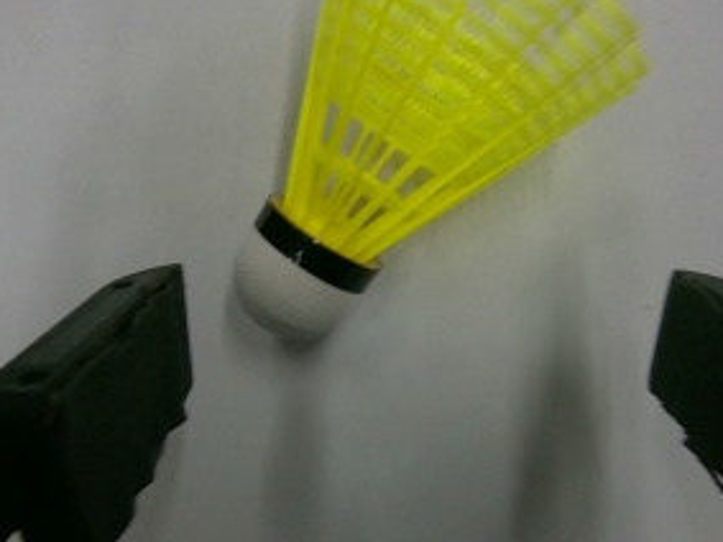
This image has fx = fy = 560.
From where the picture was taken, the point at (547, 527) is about 11.1 centimetres away.
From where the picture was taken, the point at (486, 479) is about 11.4 centimetres away.
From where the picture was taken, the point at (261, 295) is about 10.4 centimetres away.
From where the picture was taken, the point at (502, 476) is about 11.4 centimetres away.
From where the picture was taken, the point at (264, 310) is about 10.6 centimetres away.
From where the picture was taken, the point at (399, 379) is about 12.0 centimetres away.
